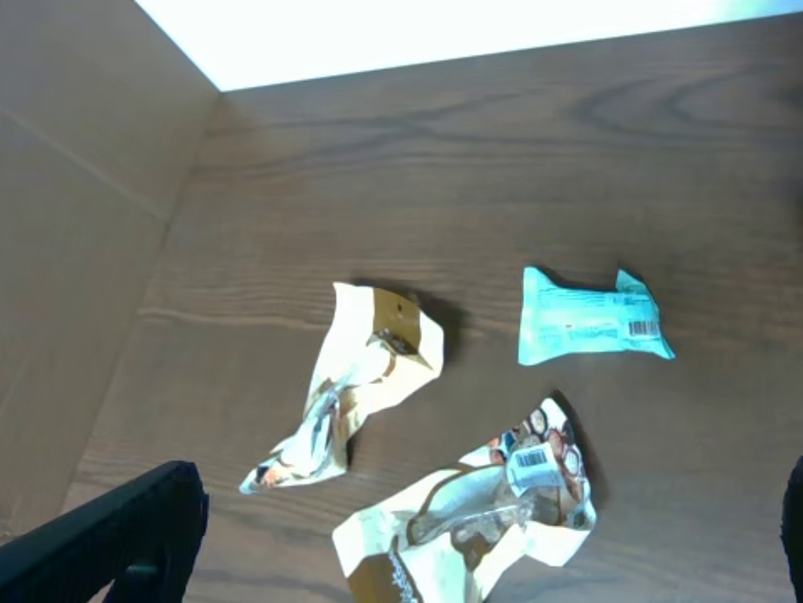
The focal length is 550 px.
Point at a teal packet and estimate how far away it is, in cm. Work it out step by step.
Pixel: (577, 320)
Edge pixels: (522, 315), (658, 315)
Size in the image = 658 - 522 = 136 px
Physical size ~ 11.0 cm
Depth = focal length * physical size / size in the image = 550 * 11.0 / 136 = 44.5 cm
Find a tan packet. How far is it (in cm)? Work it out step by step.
Pixel: (380, 352)
Edge pixels: (315, 482), (402, 296)
Size in the image = sqrt((402 - 315)**2 + (482 - 296)**2) = 205 px
Physical size ~ 17.9 cm
Depth = focal length * physical size / size in the image = 550 * 17.9 / 205 = 48.0 cm
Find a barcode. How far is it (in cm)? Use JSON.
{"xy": [644, 327], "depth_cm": 42.7}
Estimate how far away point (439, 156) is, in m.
0.607
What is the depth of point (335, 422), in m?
0.472
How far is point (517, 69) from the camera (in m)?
0.621
